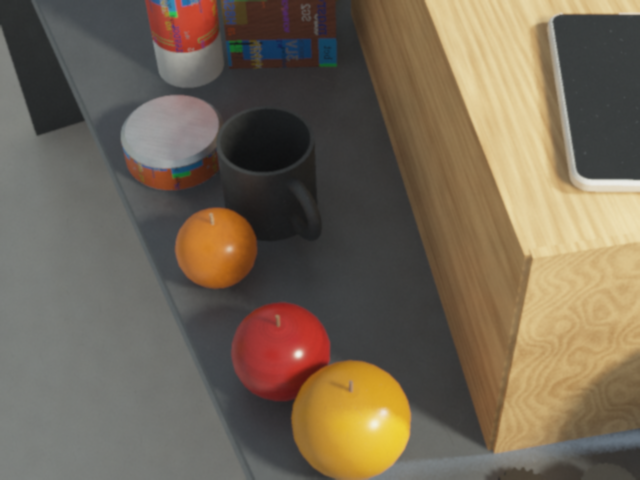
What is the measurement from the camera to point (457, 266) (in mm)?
723

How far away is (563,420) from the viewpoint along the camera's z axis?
0.696m

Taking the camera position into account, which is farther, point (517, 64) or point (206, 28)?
point (206, 28)

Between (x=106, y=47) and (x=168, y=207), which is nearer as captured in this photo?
(x=168, y=207)

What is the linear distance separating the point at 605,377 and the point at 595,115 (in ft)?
0.546

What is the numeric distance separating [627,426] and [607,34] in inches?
10.30

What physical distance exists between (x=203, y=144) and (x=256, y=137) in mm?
45

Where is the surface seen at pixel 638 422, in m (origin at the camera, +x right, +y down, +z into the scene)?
(0.214, 0.123, 0.717)

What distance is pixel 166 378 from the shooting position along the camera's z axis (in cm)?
162.8

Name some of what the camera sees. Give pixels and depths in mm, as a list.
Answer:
- mug [270,192]: 796 mm

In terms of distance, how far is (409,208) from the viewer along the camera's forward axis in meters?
0.857

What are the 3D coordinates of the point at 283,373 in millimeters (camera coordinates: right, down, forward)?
(-24, 88, 703)

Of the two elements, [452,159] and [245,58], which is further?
[245,58]

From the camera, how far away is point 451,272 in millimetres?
745

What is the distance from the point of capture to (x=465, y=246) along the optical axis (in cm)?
69.0

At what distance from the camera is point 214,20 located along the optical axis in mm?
924

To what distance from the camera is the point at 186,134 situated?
869mm

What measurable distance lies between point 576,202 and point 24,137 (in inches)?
61.61
